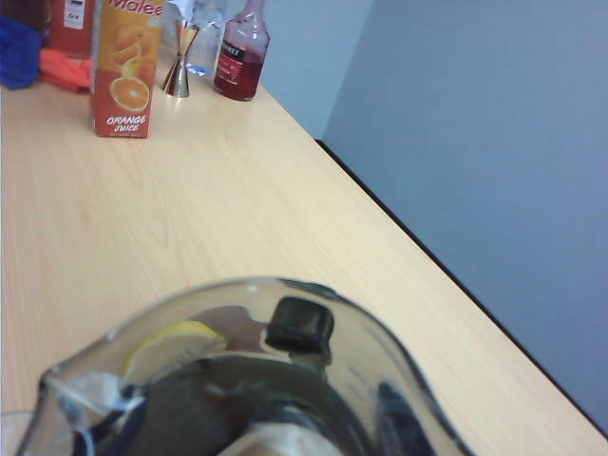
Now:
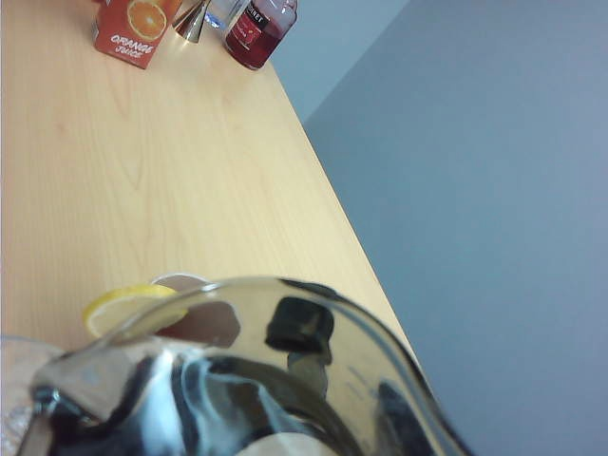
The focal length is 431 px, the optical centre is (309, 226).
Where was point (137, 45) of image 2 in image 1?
[131, 119]
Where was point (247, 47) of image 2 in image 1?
[234, 82]
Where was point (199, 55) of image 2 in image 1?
[194, 106]
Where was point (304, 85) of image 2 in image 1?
[311, 95]
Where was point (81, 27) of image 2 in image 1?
[80, 121]
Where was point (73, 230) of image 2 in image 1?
[118, 302]
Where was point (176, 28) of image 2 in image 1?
[166, 91]
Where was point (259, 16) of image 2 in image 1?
[235, 50]
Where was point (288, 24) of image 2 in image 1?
[263, 46]
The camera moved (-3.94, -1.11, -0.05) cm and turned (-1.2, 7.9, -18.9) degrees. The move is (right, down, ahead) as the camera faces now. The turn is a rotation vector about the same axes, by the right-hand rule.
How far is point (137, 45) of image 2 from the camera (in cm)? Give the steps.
Same point in image 1: (131, 119)
Lens distortion: small
Corrected for the turn = (131, 119) rotated by (1.2, -7.9, 18.9) degrees = (107, 36)
Disparity in x = 107 - 137 = -30 px
Pixels from centre = 107 - 309 = -202 px
Depth = (focal length * move right - pixels from centre * move ahead) / disparity = (431 * (-3.94) - (-202) * (-0.05)) / (-30) = (-1698.14 - 10.1) / (-30) = -1708.24 / (-30) = 56.9 cm
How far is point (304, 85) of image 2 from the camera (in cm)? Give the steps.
Same point in image 1: (311, 95)
Lens distortion: small
Corrected for the turn = (311, 95) rotated by (1.2, -7.9, 18.9) degrees = (297, 83)
Disparity in x = 297 - 304 = -7 px, too small to triangulate
Depth by eye ≈ 228.5 cm
